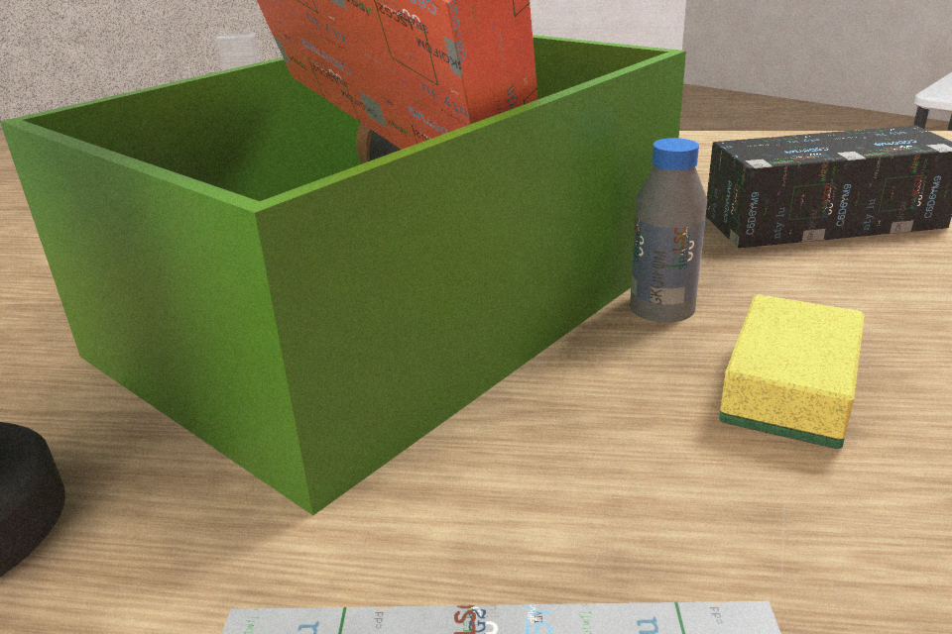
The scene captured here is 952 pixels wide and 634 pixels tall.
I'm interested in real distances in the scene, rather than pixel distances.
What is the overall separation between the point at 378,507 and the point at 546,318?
0.185 m

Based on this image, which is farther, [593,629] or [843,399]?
[843,399]

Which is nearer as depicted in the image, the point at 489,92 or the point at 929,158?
the point at 489,92

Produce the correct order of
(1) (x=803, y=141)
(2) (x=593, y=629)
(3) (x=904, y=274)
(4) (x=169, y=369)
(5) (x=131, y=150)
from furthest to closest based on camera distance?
1. (1) (x=803, y=141)
2. (3) (x=904, y=274)
3. (5) (x=131, y=150)
4. (4) (x=169, y=369)
5. (2) (x=593, y=629)

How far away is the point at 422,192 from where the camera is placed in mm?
404

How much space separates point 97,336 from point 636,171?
15.29 inches

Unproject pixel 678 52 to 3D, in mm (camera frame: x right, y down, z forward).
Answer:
(147, -193, 573)

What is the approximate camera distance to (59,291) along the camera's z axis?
0.535 metres

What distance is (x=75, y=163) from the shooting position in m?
0.430

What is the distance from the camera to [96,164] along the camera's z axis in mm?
413

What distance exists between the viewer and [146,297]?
0.441 metres

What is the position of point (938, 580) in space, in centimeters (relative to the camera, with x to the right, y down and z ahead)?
(21.1, 12.0, 35.9)

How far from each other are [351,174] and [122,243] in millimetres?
154

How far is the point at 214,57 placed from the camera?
125.54 inches

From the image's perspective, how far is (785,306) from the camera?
1.677ft

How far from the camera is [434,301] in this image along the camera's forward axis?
0.438 meters

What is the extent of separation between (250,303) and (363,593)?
0.475 ft
